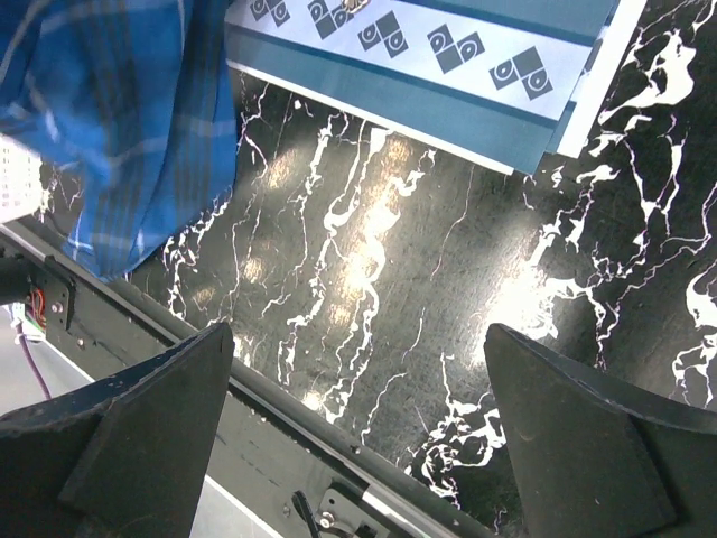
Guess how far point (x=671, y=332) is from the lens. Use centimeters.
27.4
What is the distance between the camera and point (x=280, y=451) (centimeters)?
44.6
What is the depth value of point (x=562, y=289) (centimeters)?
29.9
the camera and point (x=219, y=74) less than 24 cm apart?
No.
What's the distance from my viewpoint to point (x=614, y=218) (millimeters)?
277
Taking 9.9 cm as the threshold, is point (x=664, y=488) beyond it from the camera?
No.
